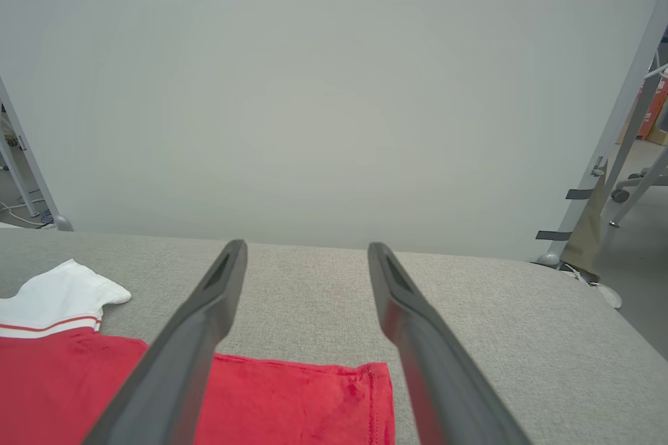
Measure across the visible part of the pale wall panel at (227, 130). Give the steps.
Physical span ≈ 117.0 cm
Edge pixels: (24, 130), (603, 130)
Apparent span = 603 - 24 = 579 px
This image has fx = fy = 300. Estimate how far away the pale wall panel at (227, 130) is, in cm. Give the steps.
Depth = focal length × physical span / apparent span = 300 × 117.0 / 579 = 60.6 cm
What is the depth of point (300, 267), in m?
0.398
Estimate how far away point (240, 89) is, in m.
0.559
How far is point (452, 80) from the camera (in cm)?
49.5
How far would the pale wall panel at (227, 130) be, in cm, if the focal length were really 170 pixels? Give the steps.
Depth = focal length × physical span / apparent span = 170 × 117.0 / 579 = 34.4 cm
